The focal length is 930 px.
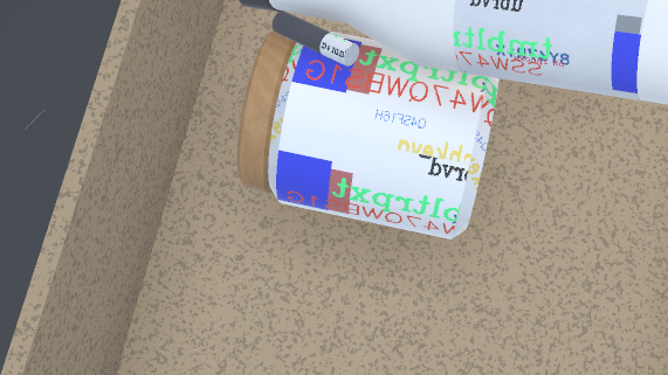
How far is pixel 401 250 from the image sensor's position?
0.479 m

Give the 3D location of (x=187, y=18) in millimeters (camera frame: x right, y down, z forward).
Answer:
(-71, -83, 463)

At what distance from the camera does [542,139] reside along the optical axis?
1.614 ft

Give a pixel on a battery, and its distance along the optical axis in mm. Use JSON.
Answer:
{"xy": [316, 37], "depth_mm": 413}

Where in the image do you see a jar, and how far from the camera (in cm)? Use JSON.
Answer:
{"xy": [365, 136], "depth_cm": 41.0}

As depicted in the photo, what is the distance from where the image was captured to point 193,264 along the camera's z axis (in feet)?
1.582

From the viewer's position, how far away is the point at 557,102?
49.7 cm

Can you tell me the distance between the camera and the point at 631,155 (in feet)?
1.598

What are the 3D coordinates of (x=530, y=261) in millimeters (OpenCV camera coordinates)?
(101, 38, 474)

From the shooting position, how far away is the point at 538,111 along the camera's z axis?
496 mm

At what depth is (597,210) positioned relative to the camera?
0.480 metres

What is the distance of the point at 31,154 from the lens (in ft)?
1.661

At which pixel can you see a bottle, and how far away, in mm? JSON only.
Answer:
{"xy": [539, 9], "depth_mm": 358}
